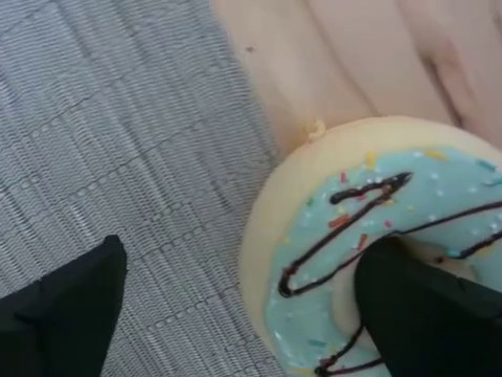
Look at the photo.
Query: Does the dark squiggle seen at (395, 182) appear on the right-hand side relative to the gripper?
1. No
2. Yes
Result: 2.
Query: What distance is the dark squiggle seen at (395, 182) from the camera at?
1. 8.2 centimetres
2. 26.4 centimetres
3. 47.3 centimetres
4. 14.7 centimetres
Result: 1.
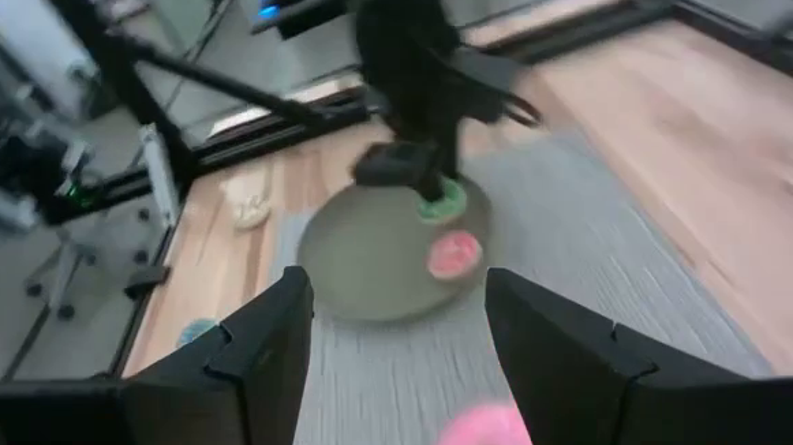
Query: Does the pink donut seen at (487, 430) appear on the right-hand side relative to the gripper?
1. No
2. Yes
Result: 2.
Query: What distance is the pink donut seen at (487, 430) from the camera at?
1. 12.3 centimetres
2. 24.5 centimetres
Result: 2.
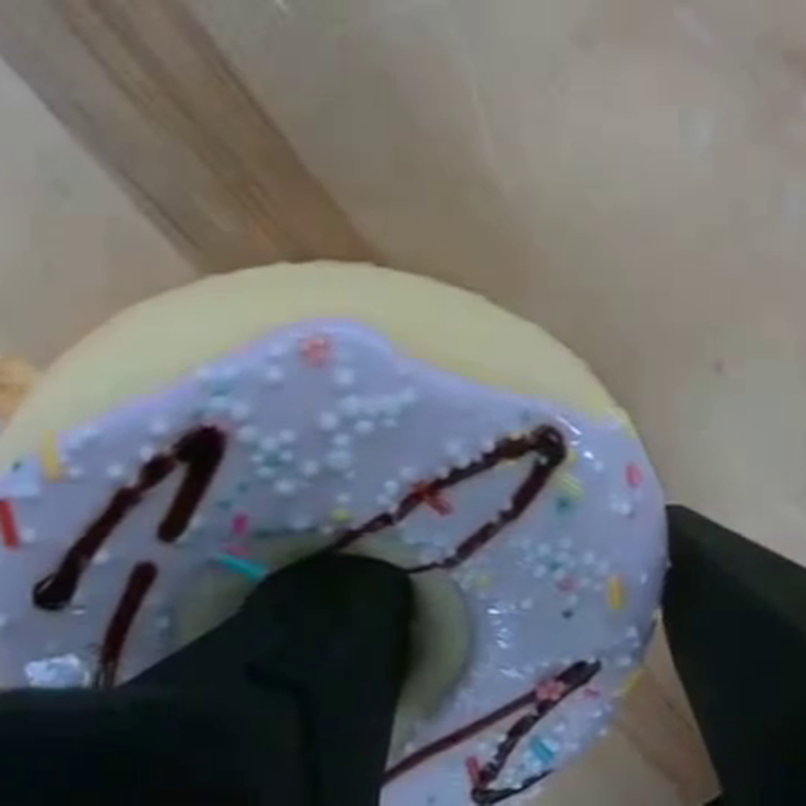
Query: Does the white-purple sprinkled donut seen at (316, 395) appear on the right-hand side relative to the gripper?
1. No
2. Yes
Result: 1.
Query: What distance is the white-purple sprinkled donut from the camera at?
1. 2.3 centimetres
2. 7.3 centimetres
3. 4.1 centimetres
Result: 2.
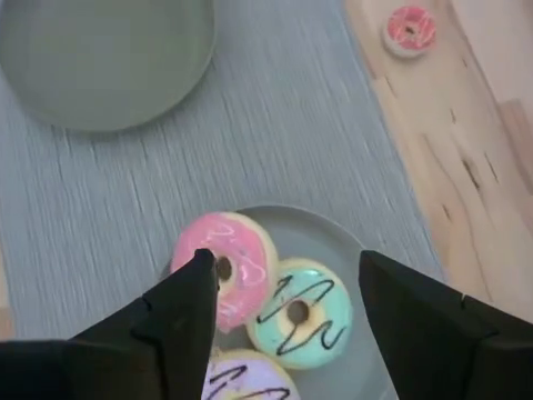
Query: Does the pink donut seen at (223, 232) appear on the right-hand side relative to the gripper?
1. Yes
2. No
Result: 2.
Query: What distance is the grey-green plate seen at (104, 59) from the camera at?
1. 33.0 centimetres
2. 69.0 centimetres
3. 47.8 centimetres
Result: 1.
